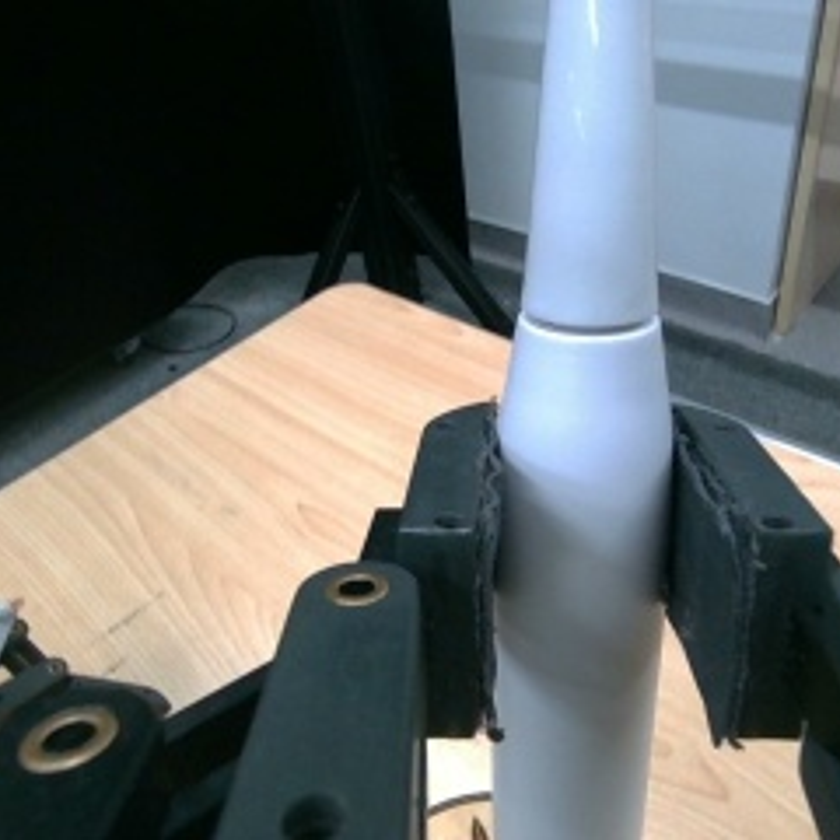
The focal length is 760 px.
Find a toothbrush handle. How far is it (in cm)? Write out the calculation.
Location: (579, 526)
Edge pixels: (498, 418), (670, 421)
Size in pixels = sqrt((670 - 498)**2 + (421 - 418)**2) = 172 px
True size ~ 2.0 cm
Distance = focal length * true size / size in pixels = 760 * 2.0 / 172 = 8.8 cm
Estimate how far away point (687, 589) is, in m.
0.090
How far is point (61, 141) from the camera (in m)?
1.191
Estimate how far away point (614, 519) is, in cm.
8.9
